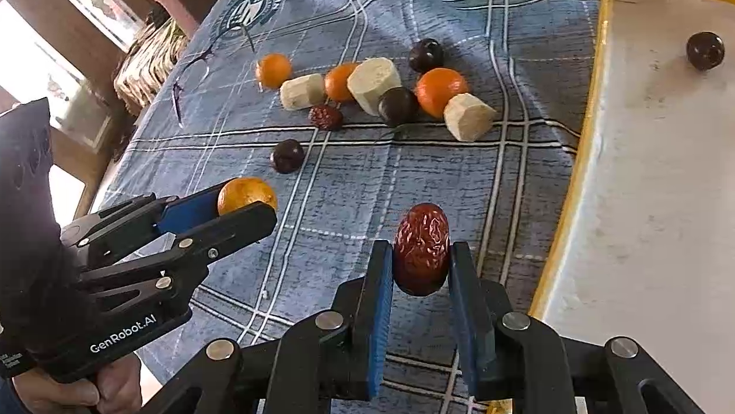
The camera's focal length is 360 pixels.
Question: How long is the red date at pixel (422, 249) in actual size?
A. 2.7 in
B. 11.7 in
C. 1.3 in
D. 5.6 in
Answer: C

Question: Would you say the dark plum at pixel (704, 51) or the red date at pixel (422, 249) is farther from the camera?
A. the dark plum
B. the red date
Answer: A

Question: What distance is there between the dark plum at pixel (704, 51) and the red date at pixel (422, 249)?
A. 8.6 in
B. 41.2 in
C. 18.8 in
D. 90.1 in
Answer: A

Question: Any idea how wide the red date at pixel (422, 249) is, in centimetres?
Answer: 1.8 cm.

